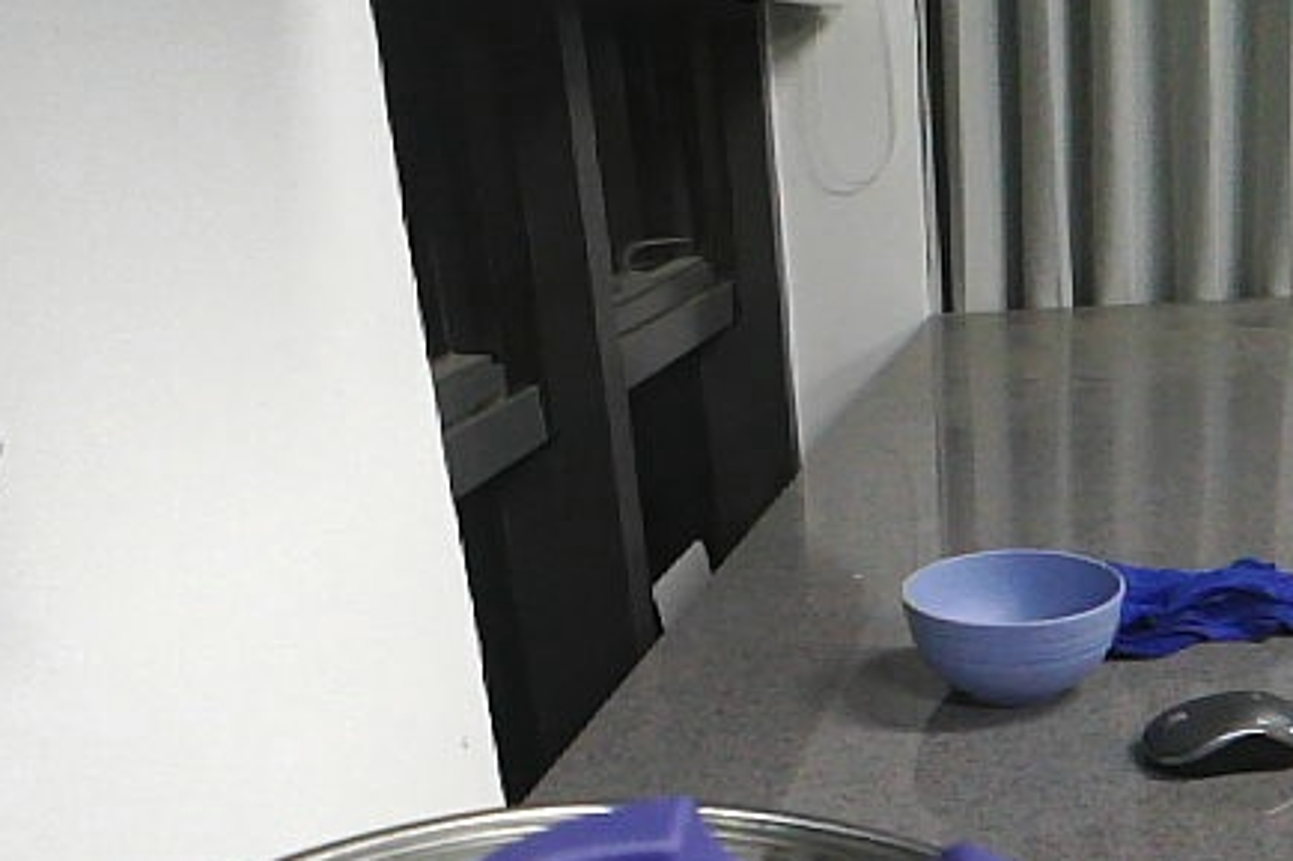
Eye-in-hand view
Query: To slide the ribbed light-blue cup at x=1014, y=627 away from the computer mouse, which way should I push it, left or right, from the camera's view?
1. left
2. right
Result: 1. left
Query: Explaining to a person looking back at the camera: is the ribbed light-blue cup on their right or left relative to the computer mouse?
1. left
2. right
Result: 2. right
